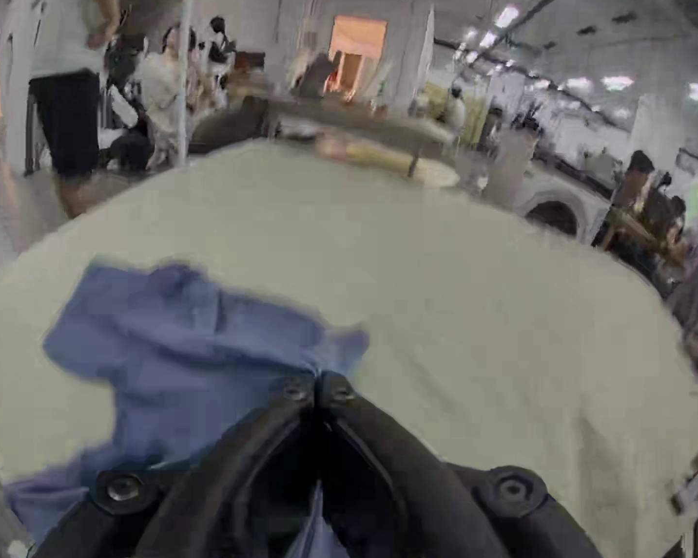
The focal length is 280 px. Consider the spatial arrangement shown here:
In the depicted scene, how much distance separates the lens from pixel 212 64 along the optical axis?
226.2 cm

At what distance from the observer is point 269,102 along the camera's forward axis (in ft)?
3.629

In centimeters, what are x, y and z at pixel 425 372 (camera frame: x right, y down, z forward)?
(9.1, 11.1, 31.2)

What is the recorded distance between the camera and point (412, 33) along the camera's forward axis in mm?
4027

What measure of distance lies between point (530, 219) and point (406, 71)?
516.0 centimetres

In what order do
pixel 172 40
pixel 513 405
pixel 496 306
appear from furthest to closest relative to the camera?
pixel 172 40, pixel 496 306, pixel 513 405

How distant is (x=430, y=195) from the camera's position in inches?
33.09

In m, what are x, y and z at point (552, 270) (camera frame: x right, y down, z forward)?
(0.551, -0.008, 0.626)

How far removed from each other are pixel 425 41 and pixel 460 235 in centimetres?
595.1

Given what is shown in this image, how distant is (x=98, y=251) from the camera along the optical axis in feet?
1.017

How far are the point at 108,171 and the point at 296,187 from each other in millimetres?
2313

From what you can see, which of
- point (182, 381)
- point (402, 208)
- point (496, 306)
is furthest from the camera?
point (402, 208)

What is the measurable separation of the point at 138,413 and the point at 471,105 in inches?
282.67

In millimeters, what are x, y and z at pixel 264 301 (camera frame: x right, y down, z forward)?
(-103, 29, 332)

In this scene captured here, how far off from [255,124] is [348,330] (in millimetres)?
1309

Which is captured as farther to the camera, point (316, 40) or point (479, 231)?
point (316, 40)

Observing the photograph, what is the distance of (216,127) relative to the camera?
1.155 m

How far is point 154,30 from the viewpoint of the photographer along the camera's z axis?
2.425 m

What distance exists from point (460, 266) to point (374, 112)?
77.1 cm

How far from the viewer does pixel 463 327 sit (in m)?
0.386

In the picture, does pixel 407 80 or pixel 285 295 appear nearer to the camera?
pixel 285 295

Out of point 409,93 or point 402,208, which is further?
point 409,93

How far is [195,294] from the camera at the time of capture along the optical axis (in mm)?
291
